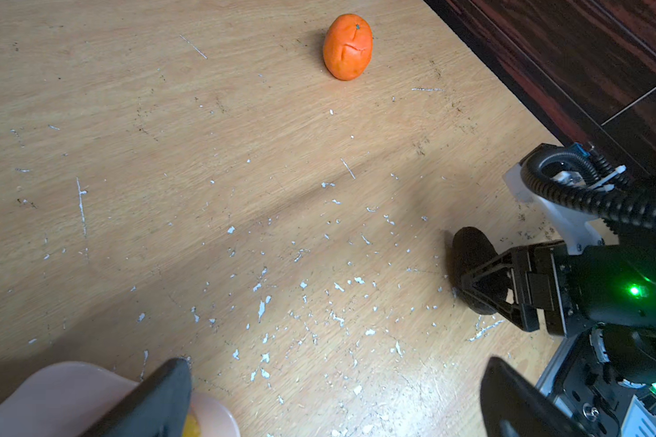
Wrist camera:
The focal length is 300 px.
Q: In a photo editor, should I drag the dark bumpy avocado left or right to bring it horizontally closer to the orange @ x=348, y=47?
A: left
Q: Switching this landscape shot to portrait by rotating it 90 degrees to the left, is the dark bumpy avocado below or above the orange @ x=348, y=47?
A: above
